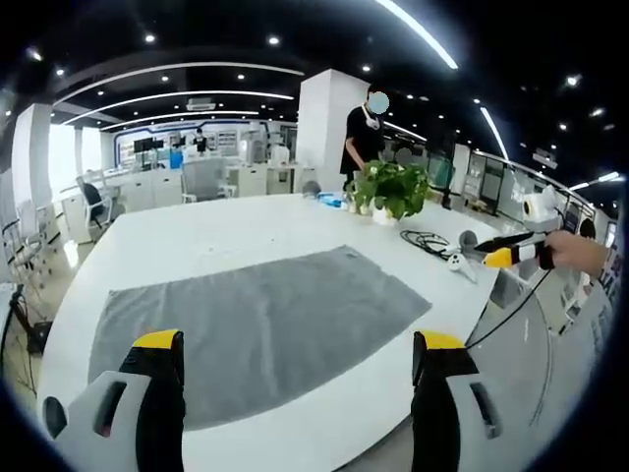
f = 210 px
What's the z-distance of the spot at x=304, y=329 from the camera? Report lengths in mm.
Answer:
Approximately 347 millimetres.
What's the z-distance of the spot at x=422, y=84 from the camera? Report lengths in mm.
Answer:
Approximately 2691 millimetres.
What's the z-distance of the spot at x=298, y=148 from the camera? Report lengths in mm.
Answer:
Approximately 3938 millimetres.
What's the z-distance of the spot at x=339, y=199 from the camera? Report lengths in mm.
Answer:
Approximately 1133 millimetres.
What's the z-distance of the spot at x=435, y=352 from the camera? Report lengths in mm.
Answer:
Approximately 76 millimetres.
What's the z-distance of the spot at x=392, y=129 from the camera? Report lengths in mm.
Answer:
Approximately 4805 millimetres.
